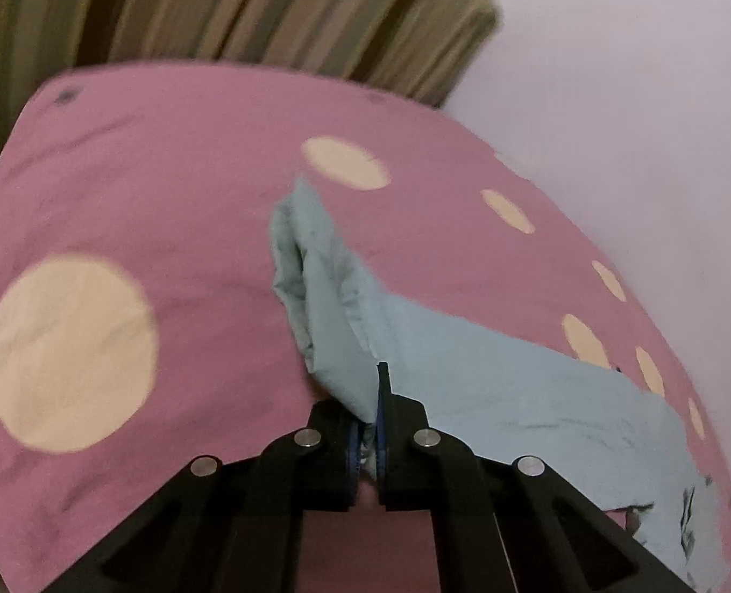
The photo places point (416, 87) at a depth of 30.8 inches.
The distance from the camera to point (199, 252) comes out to 7.3 inches.
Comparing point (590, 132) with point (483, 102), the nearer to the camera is point (590, 132).
